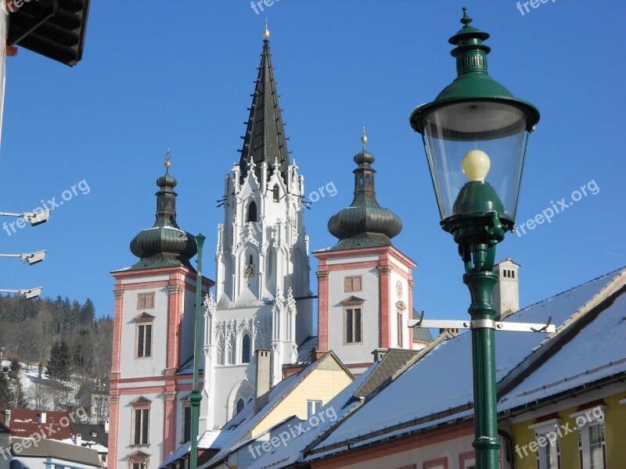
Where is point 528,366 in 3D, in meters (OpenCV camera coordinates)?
(3.89, 2.39, 22.09)

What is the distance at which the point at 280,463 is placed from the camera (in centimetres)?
3114

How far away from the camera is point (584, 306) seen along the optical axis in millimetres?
22312

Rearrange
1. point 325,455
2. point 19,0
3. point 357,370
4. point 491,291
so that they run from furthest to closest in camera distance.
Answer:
point 357,370, point 325,455, point 19,0, point 491,291

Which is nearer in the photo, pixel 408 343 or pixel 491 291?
pixel 491 291

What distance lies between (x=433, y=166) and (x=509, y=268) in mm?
25533

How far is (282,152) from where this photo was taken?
78688mm

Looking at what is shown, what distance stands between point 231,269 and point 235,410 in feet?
29.2

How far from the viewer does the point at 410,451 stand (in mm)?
24422

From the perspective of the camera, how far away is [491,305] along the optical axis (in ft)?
23.5

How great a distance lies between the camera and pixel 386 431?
25.1 metres

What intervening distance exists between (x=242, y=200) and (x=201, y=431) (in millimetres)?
14673

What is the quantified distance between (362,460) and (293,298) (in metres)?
45.6

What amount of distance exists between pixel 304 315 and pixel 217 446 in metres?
30.8

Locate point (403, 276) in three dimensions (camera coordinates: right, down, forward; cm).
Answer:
(541, 251, 7338)

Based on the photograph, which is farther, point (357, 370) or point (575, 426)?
point (357, 370)

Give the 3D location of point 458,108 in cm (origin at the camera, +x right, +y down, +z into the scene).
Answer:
(85, -74, 714)

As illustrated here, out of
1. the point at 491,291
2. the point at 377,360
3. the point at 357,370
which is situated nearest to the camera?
the point at 491,291

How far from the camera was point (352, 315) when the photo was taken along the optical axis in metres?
70.5

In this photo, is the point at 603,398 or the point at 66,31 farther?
the point at 603,398

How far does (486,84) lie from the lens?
23.6 ft

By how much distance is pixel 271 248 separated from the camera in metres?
73.4

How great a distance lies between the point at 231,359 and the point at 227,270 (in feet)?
18.8
